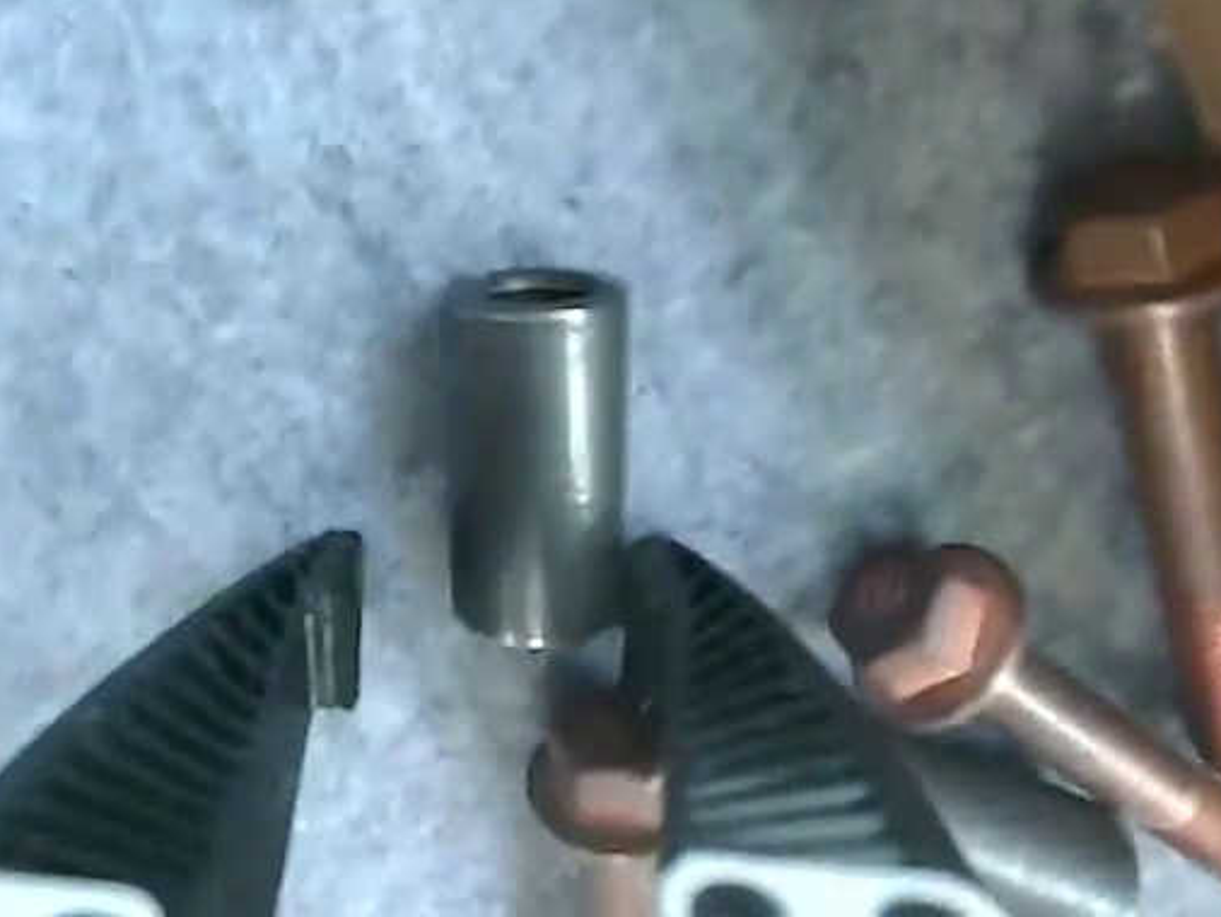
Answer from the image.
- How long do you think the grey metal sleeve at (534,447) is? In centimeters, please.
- 3.7 centimeters
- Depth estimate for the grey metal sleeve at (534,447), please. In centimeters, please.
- 9.9 centimeters
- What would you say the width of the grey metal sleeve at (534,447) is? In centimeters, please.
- 1.7 centimeters
